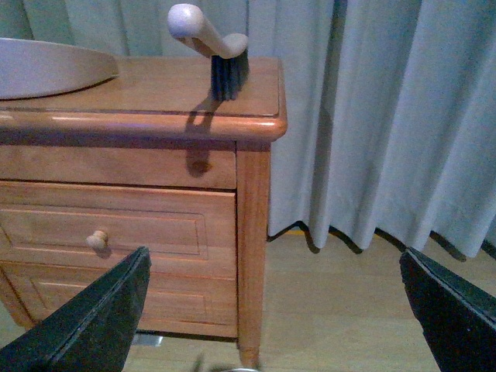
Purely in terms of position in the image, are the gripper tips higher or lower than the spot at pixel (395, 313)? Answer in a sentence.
In the image, the gripper tips appear higher than the spot at pixel (395, 313).

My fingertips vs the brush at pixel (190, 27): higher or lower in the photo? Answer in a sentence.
In the photo, the fingertips appear lower than the brush at pixel (190, 27).

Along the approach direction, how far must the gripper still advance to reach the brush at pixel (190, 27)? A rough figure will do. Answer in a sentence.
The axial distance from the jaws to the brush at pixel (190, 27) is 17 cm.

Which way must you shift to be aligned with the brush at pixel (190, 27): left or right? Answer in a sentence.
The side of the gripper that the brush at pixel (190, 27) is on is the left.

